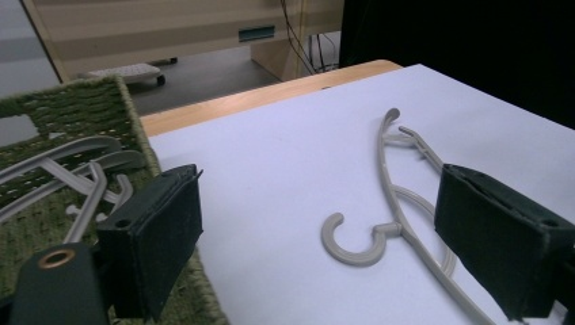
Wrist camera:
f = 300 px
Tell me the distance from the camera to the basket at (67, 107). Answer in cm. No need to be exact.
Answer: The camera is 29 cm from the basket at (67, 107).
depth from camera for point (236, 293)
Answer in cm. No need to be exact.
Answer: The depth is 25 cm.
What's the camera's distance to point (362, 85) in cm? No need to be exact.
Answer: Point (362, 85) sits about 58 cm away.
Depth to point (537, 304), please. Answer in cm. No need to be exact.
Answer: It's 6 cm away.
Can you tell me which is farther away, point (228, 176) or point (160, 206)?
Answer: point (228, 176)
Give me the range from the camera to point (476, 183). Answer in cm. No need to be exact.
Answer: 8 cm or so.
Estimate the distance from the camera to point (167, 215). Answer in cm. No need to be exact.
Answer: 8 cm, roughly.
